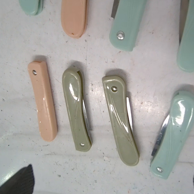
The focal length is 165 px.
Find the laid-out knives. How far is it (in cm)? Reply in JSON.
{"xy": [123, 118], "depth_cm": 16.3}
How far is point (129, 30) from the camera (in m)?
0.130
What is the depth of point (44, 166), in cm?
25.3
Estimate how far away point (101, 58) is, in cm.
15.7
